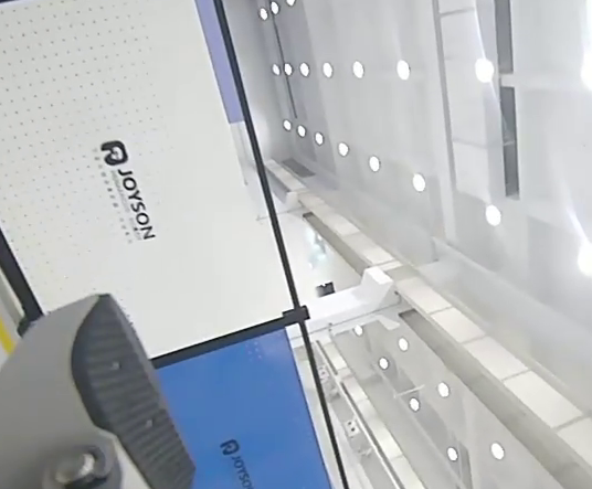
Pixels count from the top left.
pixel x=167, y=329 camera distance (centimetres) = 241.2
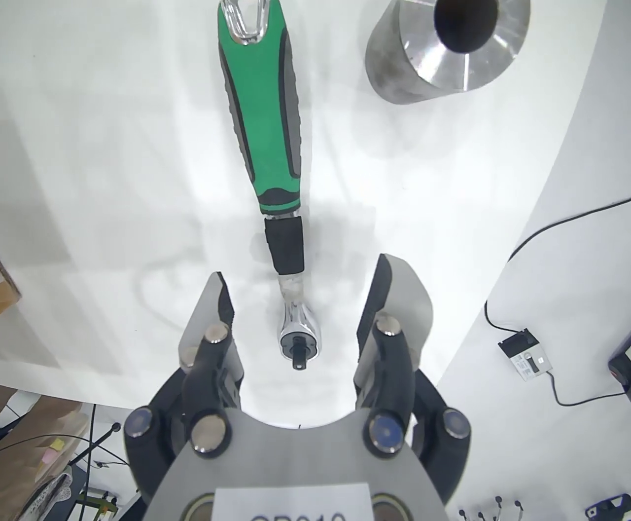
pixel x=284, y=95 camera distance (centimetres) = 9.2
